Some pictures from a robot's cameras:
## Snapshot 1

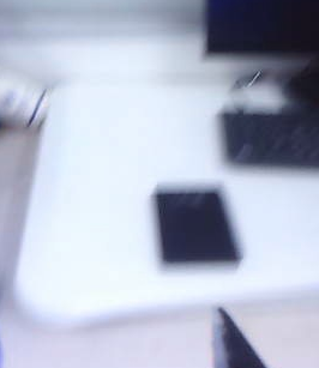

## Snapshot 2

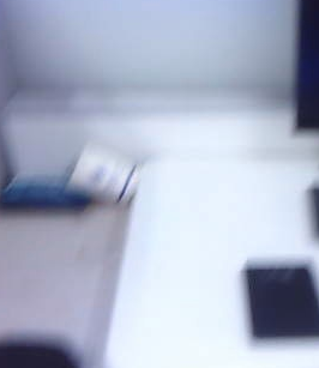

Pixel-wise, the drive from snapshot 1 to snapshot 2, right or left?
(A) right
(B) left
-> A
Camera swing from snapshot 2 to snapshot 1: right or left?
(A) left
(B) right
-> B
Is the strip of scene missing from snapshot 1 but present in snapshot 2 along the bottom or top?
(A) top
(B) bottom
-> A
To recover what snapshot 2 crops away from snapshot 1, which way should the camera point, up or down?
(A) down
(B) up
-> A
